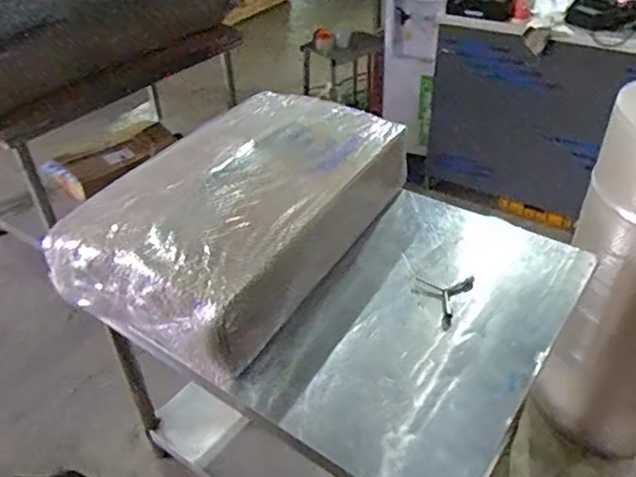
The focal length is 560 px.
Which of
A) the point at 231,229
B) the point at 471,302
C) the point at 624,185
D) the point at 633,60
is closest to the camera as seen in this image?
the point at 231,229

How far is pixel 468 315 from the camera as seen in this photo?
1169mm

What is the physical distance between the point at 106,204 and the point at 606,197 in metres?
1.235

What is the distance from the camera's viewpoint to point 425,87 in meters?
2.801

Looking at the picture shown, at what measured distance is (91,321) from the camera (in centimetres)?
196.6

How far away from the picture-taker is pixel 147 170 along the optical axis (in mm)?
1274

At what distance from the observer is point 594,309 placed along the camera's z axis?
1610 millimetres

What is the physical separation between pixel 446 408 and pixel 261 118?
802 mm

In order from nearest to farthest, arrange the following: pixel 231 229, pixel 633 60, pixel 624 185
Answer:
pixel 231 229 → pixel 624 185 → pixel 633 60

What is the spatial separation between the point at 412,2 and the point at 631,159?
1646 mm

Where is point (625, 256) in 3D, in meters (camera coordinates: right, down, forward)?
(0.812, 0.047, 1.489)

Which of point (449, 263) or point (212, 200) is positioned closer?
point (212, 200)

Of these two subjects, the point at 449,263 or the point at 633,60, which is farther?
the point at 633,60

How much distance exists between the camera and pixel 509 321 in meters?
1.145

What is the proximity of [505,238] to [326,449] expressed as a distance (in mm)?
724

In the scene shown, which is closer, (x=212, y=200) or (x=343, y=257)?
(x=212, y=200)

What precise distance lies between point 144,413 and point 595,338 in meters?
1.432

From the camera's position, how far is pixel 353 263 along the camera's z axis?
1.318 metres

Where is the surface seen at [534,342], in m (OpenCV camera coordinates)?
(0.420, 0.201, 1.093)

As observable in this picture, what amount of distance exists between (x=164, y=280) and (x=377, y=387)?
430mm

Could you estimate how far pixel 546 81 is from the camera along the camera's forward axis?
2.436m

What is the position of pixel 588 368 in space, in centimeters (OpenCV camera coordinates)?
(80.4, 38.6, 167.7)

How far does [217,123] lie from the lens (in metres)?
1.361
